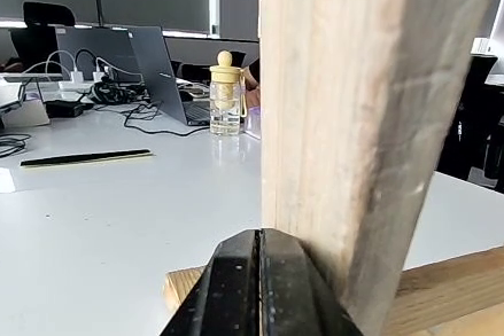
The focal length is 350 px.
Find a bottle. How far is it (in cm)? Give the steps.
Pixel: (227, 101)
Opposite edges: (226, 52), (226, 134)
Span in pixels = 134 - 52 = 82 px
Physical span ≈ 18.4 cm
Distance from the camera = focal length × physical span / span in pixels = 350 × 18.4 / 82 = 78.5 cm
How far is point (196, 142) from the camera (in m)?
0.787
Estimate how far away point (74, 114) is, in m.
0.936
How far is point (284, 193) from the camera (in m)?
0.096
